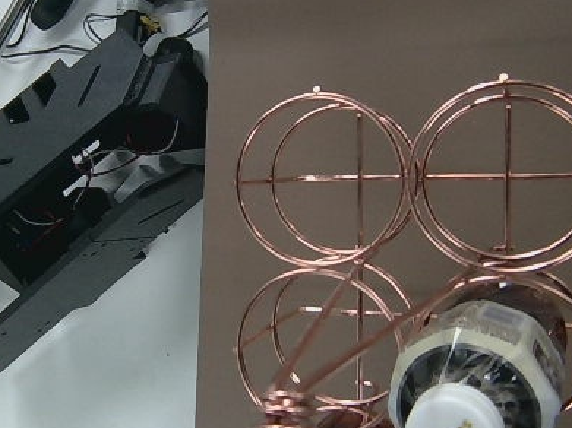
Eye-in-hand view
> Of point <158, 21> and point <212, 273>, which sits deeper in the scene?
a) point <212, 273>
b) point <158, 21>
b
> What's the camera's distance to point <272, 352>?
a) 60 cm
b) 131 cm
a
> Can you tell if point <299, 72> is closer to the camera than point <81, 227>?
a) Yes
b) No
a
> If you measured straight from point <212, 273> to point <325, 91> with a ruler, what would you get?
a) 13 cm
b) 19 cm
b
> Which lies at the greater depth: point <325, 91> or point <158, 400>?
a) point <158, 400>
b) point <325, 91>
a
